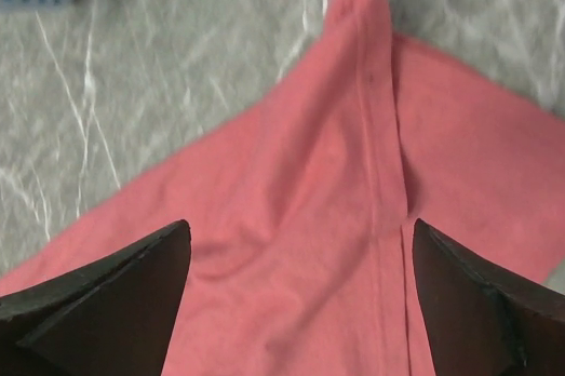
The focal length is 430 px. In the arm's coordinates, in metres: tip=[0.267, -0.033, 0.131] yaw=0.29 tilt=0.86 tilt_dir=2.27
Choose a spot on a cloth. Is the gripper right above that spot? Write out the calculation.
Cloth: pixel (299, 343)
Spot straight below the gripper: (390, 191)
Offset right in the image ≈ -0.064 m
Offset up in the image ≈ -0.111 m
Image right, in the arm's axes = (cos(yaw), sin(yaw)) = (cos(0.29), sin(0.29)) = (0.958, 0.286)
Image up, in the arm's axes = (-sin(yaw), cos(yaw)) = (-0.286, 0.958)
Move = offset right × image right + offset up × image up = -0.064 × (0.958, 0.286) + (-0.111) × (-0.286, 0.958) = (-0.030, -0.125) m
Goal = tip + move = (0.267, -0.033) + (-0.030, -0.125) = (0.237, -0.158) m
Distance to move = √((-0.030)² + (-0.125)²) = 0.129 m
Lined up (within 0.02 m)? 0.129 ≥ 0.02, so no
